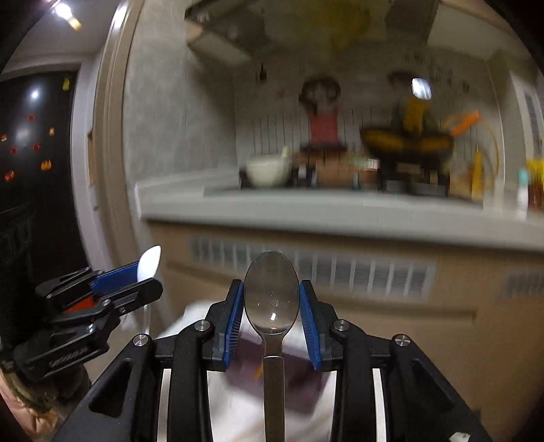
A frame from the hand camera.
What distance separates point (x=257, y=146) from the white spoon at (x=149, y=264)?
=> About 92.5 centimetres.
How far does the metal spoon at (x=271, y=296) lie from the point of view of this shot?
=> About 11.4 centimetres.
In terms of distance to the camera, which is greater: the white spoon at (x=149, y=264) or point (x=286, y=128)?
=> Point (x=286, y=128).
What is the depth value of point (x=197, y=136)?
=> About 76.0 centimetres.
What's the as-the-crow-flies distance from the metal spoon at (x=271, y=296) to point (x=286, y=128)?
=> About 91.6 centimetres.
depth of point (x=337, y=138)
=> About 79.8 centimetres.
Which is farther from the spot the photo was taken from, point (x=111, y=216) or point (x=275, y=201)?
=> Point (x=111, y=216).
